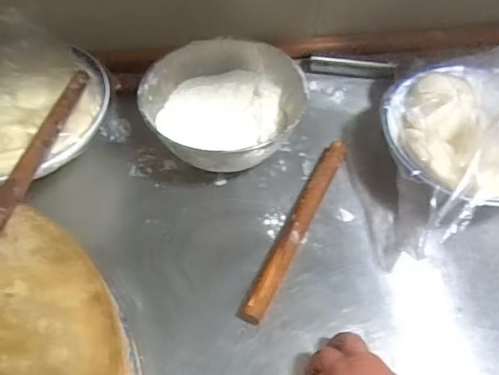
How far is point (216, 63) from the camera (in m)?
0.639
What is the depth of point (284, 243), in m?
0.613
